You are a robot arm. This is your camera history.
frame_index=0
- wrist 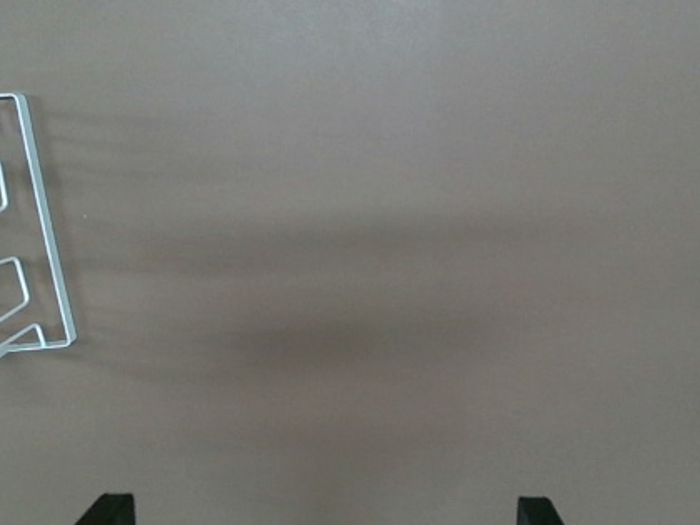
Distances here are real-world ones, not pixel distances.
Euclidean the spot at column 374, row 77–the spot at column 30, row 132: 29.7 centimeters
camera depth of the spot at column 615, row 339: 59.6 centimeters
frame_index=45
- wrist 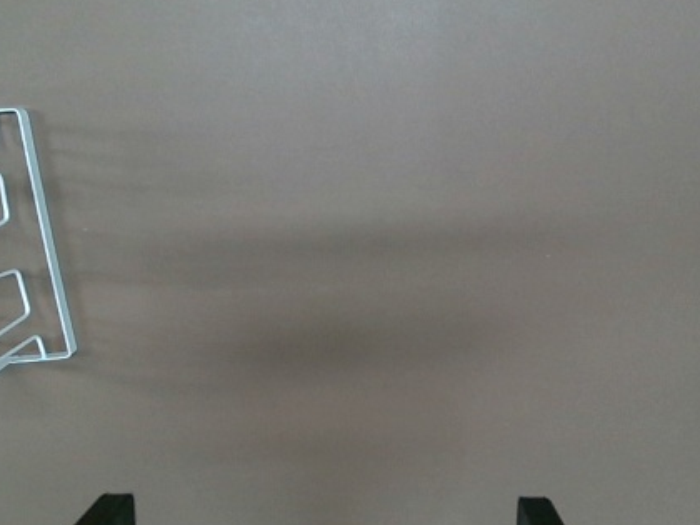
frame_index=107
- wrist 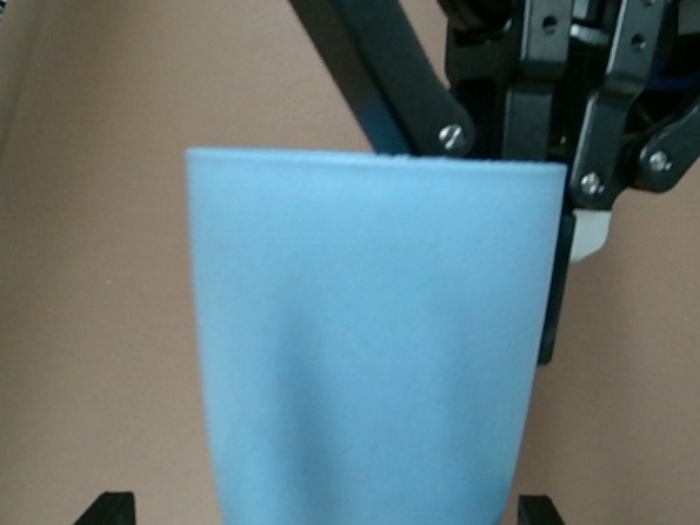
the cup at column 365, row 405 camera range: 13.5 centimeters
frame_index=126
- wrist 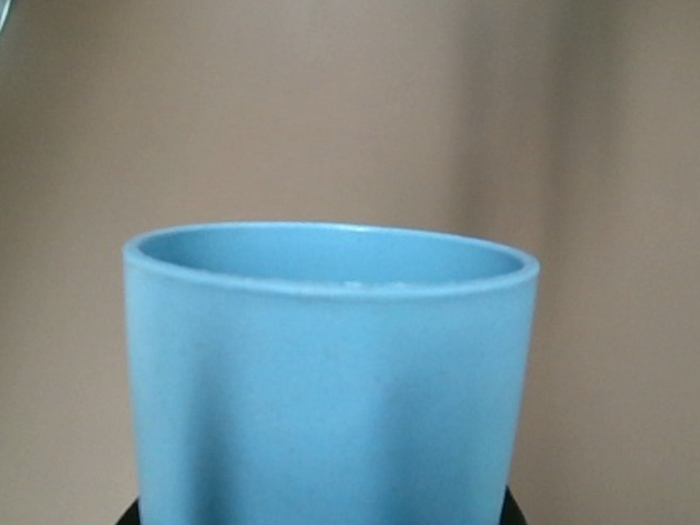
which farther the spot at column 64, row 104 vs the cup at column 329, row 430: the spot at column 64, row 104
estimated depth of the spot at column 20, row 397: 46.7 centimeters
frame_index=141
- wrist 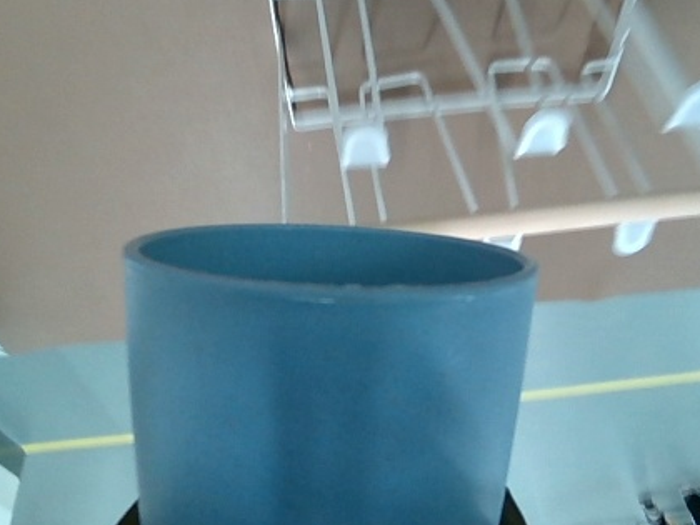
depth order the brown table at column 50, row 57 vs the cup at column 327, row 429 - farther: the brown table
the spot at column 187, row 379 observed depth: 9.7 centimeters
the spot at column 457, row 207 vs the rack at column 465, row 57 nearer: the rack at column 465, row 57
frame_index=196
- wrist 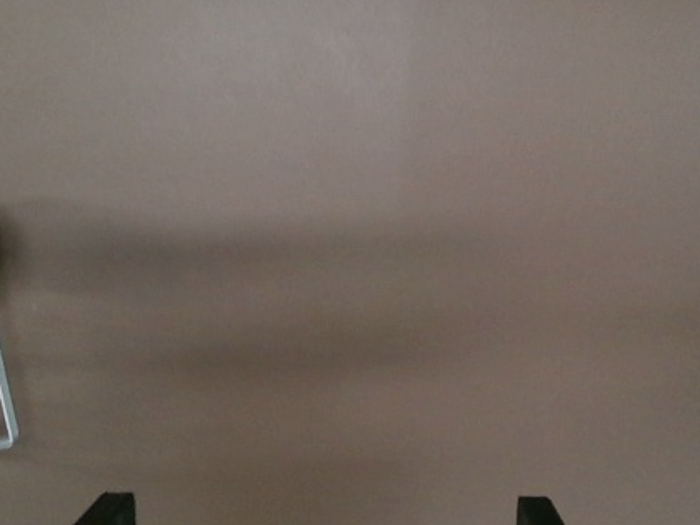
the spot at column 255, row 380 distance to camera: 58.6 centimeters
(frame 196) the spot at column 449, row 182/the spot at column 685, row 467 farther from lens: the spot at column 685, row 467
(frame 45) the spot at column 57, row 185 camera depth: 57.5 centimeters
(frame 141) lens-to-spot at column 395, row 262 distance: 15.8 centimeters
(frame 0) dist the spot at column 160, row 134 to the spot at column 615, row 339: 45.1 centimeters
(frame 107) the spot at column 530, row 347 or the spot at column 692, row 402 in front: the spot at column 530, row 347
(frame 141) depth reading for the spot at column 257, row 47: 41.0 centimeters
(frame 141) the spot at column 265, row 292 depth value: 8.8 centimeters
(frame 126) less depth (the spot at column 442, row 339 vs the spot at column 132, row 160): the spot at column 442, row 339
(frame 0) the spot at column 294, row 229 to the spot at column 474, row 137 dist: 17.6 centimeters
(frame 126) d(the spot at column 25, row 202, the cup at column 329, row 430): 48.8 centimeters
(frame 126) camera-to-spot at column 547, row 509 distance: 46.1 centimeters
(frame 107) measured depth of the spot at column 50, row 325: 52.9 centimeters
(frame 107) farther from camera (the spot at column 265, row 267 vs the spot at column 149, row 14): the spot at column 149, row 14
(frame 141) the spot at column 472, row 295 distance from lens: 9.5 centimeters
